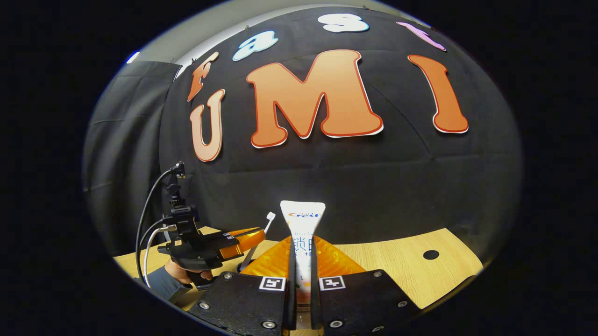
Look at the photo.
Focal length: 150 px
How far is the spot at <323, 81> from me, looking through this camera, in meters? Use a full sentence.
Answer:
The distance from the camera to the spot at <323, 81> is 0.313 meters.
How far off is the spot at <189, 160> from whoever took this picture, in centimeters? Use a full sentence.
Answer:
The estimated depth of the spot at <189, 160> from the camera is 56.7 centimeters.
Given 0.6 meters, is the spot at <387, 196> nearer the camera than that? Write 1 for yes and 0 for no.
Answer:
1
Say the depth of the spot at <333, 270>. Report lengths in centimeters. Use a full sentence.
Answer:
The range from the camera to the spot at <333, 270> is 7.8 centimeters.
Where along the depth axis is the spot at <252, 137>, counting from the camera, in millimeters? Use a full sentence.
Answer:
In camera coordinates, the spot at <252, 137> has a depth of 414 millimeters.
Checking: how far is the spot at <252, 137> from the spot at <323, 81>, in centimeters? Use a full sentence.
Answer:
From the spot at <252, 137> to the spot at <323, 81> it is 26.7 centimeters.
